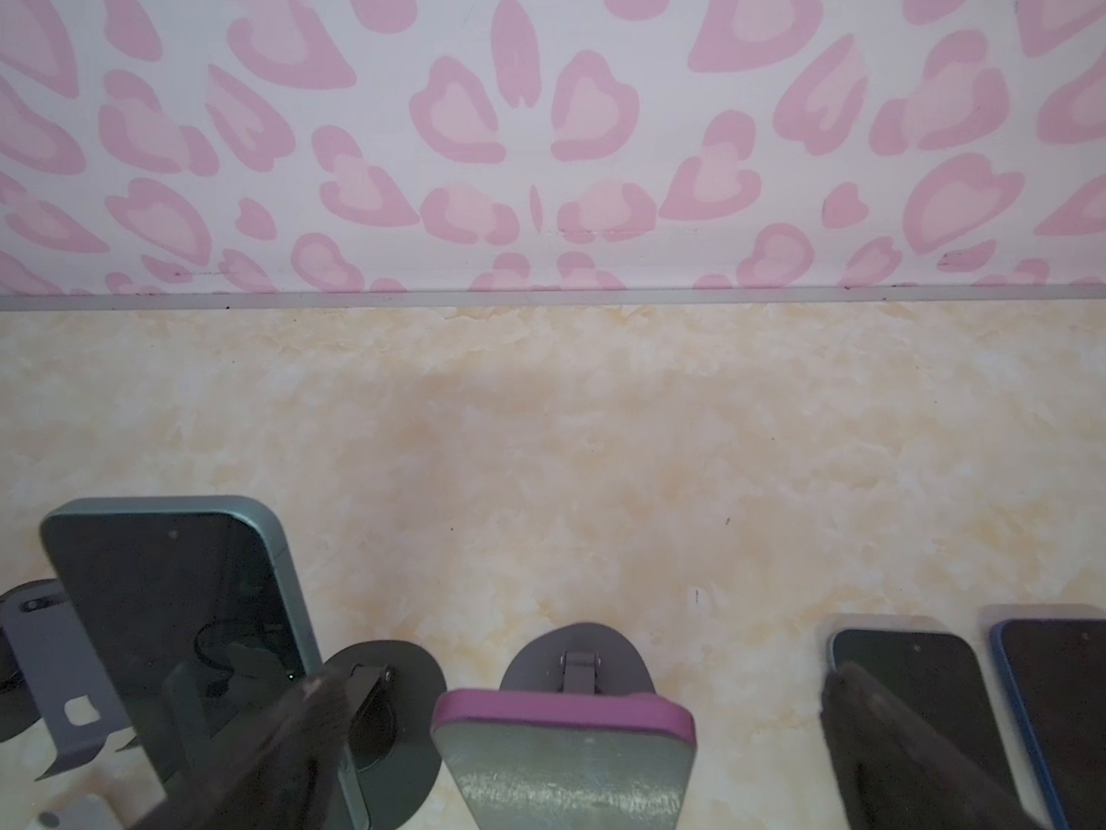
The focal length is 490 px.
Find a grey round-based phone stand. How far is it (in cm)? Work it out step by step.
Position in the image: (581, 659)
Edge pixels: (517, 654), (643, 661)
Span in pixels = sqrt((643 - 517)**2 + (661 - 654)**2) = 126 px
Real span ~ 6.8 cm
Depth = focal length * real span / span in pixels = 490 * 6.8 / 126 = 26.4 cm
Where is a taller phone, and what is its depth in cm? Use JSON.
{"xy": [175, 573], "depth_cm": 14.5}
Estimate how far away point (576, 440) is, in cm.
33.6
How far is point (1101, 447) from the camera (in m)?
0.31
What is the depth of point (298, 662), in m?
0.16
